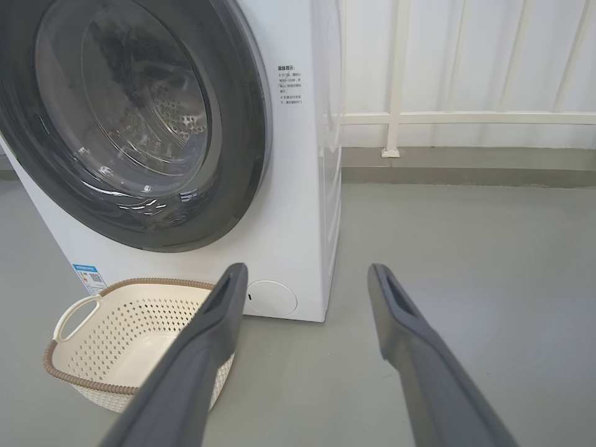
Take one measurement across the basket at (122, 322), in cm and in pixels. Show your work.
Real size ≈ 22.0 cm
Endpoints: (75, 387), (155, 278)
Size in pixels = sqrt((155 - 75)^2 + (387 - 278)^2) = 135 px
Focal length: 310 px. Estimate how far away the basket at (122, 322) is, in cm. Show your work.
Depth = focal length * real size / size in pixels = 310 * 22.0 / 135 = 50.5 cm
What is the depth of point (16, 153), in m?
0.471
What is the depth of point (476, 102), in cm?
103.6
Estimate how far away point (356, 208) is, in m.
1.027
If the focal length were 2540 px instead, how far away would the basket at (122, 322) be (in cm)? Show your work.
Depth = focal length * real size / size in pixels = 2540 * 22.0 / 135 = 413.9 cm
